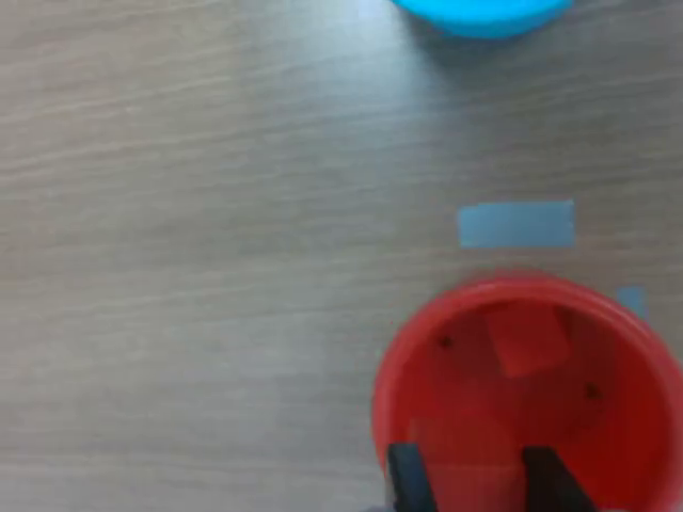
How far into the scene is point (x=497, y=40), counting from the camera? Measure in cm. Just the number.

25.5

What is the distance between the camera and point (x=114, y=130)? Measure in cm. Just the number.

29.8

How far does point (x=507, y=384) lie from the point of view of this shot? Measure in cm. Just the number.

26.8

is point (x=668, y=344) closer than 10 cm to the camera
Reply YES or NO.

NO.

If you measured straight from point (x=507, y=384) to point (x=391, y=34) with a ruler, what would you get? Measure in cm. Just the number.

15.0

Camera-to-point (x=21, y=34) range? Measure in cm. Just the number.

30.2

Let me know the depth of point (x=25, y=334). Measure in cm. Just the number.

32.5

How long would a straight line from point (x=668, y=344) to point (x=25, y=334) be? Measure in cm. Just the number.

29.1

